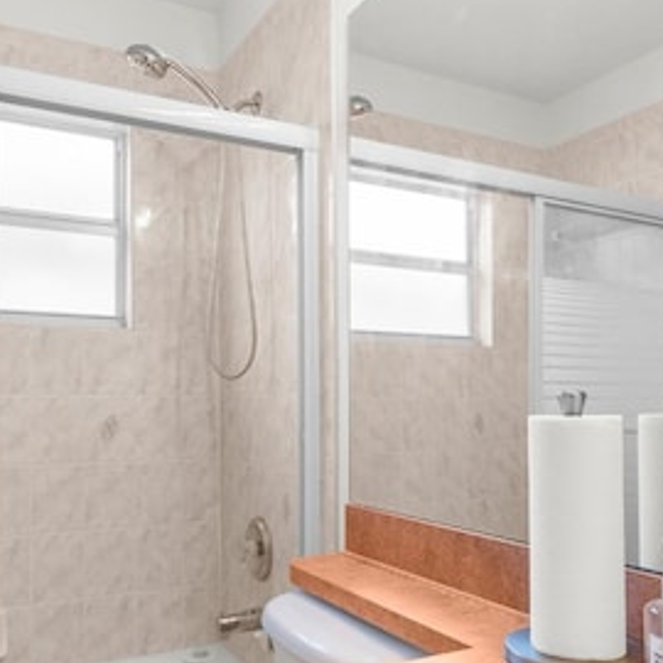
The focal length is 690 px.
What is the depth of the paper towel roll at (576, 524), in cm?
80.8
